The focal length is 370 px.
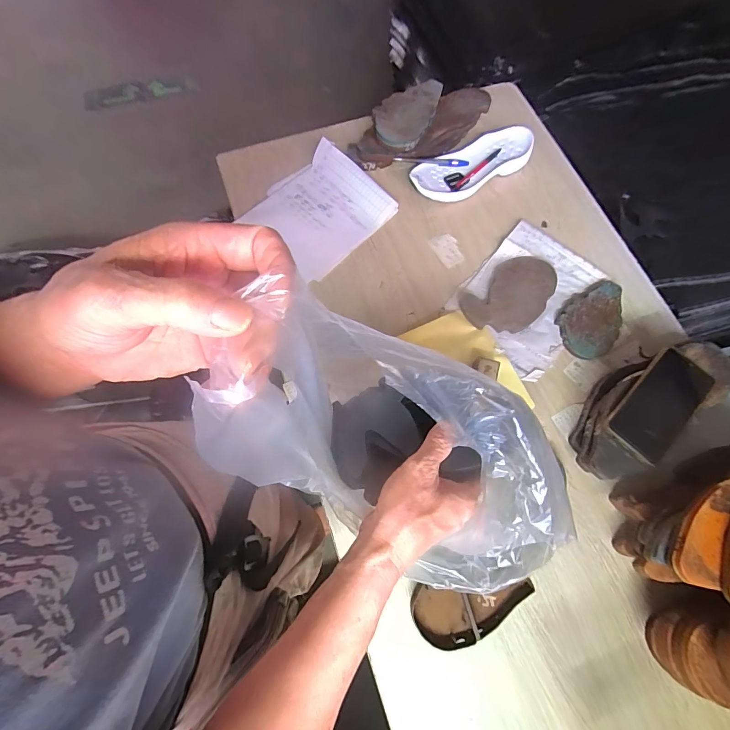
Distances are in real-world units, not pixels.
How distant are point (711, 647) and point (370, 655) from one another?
15.46 inches

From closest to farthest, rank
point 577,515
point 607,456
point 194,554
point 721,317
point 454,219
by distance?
point 194,554 → point 607,456 → point 577,515 → point 454,219 → point 721,317

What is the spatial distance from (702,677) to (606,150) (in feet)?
3.80

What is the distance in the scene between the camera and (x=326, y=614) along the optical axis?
0.849 feet

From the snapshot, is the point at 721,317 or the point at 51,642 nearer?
the point at 51,642

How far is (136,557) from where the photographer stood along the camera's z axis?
0.24 metres

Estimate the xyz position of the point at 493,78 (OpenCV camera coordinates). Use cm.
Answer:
(30.1, -67.4, 86.1)

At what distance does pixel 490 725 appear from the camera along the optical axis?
0.46m

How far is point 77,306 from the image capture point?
14.9cm

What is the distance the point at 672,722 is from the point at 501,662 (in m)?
0.23

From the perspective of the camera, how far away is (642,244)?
2.530 ft

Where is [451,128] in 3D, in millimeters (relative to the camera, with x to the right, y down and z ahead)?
(173, -473, 731)

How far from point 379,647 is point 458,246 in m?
0.65

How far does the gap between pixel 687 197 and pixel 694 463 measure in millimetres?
630

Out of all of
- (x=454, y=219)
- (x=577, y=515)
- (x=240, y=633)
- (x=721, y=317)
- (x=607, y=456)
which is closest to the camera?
(x=240, y=633)

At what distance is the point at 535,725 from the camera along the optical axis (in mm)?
463

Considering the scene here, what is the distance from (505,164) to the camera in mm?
729

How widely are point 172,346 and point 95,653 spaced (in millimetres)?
161

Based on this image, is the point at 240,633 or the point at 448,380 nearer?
the point at 448,380

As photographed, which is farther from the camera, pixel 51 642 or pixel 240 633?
pixel 240 633

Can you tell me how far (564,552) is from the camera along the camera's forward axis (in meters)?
0.53

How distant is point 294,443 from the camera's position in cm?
24.1

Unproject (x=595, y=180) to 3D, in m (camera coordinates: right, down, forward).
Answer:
(0.490, -0.393, 0.779)
